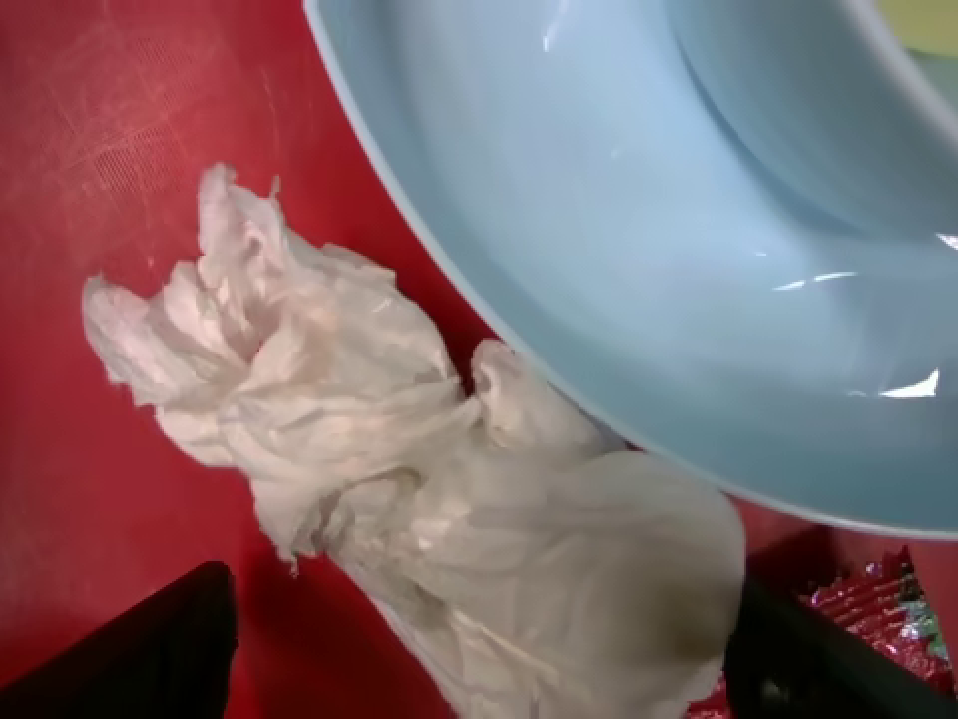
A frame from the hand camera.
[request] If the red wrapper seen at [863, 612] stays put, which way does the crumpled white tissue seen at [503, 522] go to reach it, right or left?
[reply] right
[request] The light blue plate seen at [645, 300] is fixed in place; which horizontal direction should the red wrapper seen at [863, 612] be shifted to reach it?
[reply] left
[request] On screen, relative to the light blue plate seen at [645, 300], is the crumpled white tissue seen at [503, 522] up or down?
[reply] down
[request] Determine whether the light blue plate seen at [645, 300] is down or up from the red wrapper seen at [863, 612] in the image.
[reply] up
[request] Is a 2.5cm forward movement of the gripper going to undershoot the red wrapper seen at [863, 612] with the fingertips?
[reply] No.
